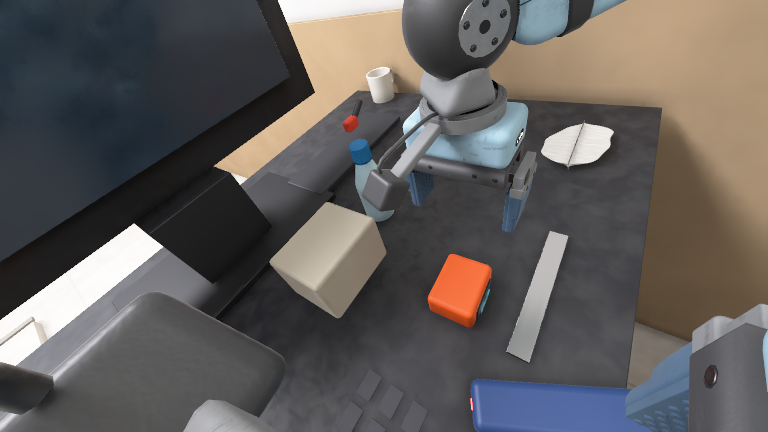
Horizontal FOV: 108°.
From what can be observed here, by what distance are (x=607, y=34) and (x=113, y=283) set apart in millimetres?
3052

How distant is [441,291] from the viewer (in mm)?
401

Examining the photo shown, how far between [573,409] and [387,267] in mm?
303

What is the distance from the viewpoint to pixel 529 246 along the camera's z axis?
46.5cm

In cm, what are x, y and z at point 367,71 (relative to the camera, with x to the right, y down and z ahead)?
(-6.1, -53.2, 103.2)

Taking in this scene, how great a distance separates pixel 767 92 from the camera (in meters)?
0.544

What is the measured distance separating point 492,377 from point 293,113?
1492mm

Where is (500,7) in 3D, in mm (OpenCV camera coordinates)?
(66, -118, 159)

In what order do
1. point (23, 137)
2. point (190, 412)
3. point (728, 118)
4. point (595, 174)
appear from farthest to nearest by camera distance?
point (728, 118)
point (595, 174)
point (23, 137)
point (190, 412)

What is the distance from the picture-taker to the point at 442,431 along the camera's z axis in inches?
12.92

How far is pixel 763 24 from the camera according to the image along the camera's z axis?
0.492 m

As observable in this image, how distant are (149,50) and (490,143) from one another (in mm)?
493

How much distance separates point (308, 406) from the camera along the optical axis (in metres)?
0.378

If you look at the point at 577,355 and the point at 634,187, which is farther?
the point at 634,187

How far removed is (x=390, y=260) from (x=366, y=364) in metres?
0.175

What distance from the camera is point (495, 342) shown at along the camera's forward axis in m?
0.379

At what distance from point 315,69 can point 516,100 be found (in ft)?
2.683

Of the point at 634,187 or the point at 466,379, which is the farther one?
the point at 634,187

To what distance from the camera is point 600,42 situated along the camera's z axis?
626mm

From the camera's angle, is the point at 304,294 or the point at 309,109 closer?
the point at 304,294

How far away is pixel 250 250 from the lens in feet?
1.930

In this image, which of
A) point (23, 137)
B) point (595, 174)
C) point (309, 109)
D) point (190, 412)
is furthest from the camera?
point (309, 109)

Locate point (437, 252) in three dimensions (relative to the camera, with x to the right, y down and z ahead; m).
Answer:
(0.095, 0.065, 0.498)
